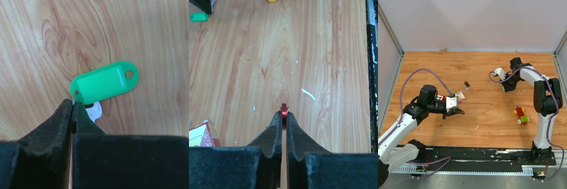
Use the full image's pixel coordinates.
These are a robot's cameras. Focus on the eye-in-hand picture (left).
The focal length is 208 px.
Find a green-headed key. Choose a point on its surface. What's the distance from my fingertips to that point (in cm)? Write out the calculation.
Where the fingertips would meet: at (72, 105), depth ≈ 14.9 cm
Green-headed key: at (104, 82), depth ≈ 14.4 cm
Ahead = object depth − fingertip depth = 14.4 − 14.9 = -0.5 cm
Right of the fingertips ≈ 2.2 cm
Down from the fingertips ≈ -1.7 cm
Distance = √(ahead² + right² + down²) = √((-0.5)² + 2.2² + (-1.7)²) = 2.8 cm
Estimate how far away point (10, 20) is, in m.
0.134
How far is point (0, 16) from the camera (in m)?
0.134
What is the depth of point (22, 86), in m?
0.153
